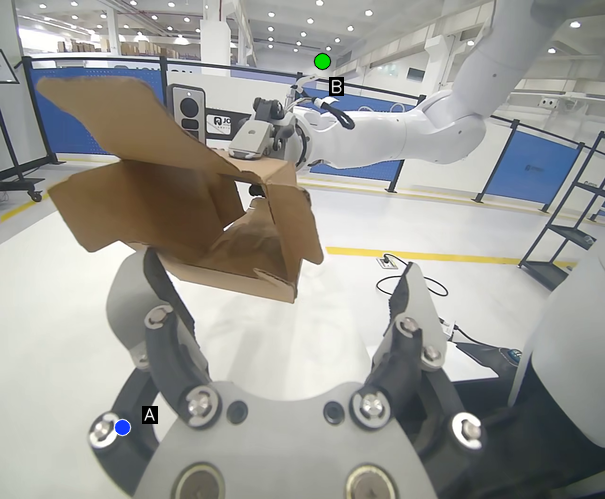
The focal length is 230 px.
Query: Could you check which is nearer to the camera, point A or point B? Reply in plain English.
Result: Of point B and point A, the one nearer the lens is point A.
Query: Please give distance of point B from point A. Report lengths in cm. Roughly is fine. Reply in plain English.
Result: Straight-line distance, point B to point A: 783 cm.
